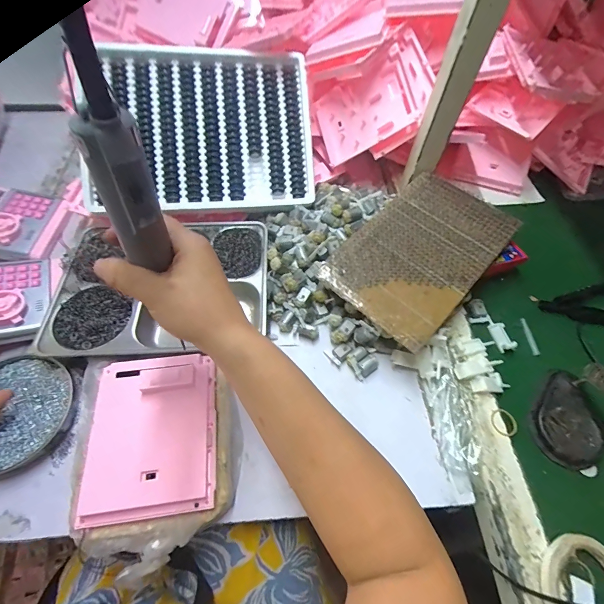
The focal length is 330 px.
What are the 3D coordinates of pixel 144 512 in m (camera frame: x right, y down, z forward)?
(-0.150, 0.201, 0.318)

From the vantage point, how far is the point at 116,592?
379 mm

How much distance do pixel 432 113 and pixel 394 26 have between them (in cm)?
16.8

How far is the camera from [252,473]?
1.245ft

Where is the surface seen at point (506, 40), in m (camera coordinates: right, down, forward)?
(0.336, -0.429, 0.548)

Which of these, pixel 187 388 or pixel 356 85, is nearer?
pixel 187 388

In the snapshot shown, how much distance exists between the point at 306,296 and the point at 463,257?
0.728 ft

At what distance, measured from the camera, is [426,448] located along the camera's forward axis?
0.396m

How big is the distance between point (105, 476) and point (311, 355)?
0.859 ft

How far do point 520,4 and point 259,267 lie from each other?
2.155 ft

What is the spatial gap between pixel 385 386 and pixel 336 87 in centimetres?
49.3

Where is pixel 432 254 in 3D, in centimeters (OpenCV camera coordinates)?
(18.1, -6.6, 46.3)

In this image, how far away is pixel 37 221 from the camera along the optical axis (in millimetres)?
535

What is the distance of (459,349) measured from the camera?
0.435m

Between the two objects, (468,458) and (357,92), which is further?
(357,92)

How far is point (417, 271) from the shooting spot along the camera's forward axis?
1.471ft

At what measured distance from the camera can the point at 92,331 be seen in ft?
1.387

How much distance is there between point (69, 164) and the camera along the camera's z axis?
61.7 cm

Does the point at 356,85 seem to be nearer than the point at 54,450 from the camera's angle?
No

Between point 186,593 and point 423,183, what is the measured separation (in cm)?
61.6

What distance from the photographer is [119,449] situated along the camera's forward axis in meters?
0.342

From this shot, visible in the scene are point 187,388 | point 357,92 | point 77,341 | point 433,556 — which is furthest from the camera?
point 357,92

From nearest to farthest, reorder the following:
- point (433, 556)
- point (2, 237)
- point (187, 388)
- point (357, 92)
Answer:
point (433, 556), point (187, 388), point (2, 237), point (357, 92)
